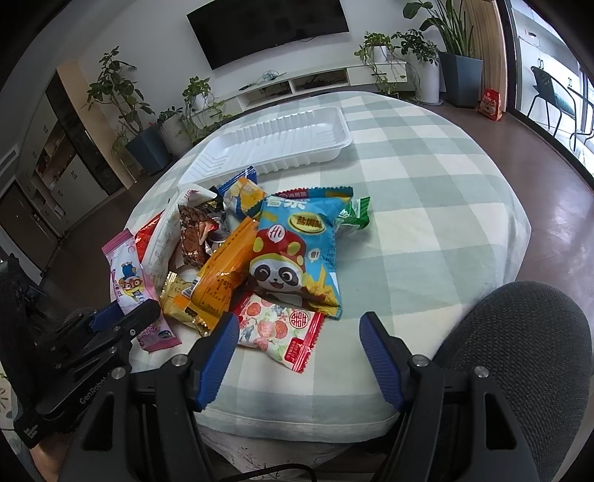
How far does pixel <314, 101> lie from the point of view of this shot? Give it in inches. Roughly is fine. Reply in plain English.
From where the picture was taken, pixel <314, 101> is about 19 in away.
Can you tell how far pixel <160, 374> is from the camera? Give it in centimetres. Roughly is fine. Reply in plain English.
Pixel <160, 374> appears at a camera distance of 6 cm.
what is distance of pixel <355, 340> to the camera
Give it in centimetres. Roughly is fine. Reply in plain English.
The range from the camera to pixel <355, 340> is 14 cm.
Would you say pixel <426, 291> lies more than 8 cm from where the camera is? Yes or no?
yes
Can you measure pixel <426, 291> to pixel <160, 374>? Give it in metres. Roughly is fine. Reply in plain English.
The estimated distance from pixel <160, 374> to pixel <426, 291> is 0.17 m.
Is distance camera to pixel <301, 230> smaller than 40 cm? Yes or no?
yes
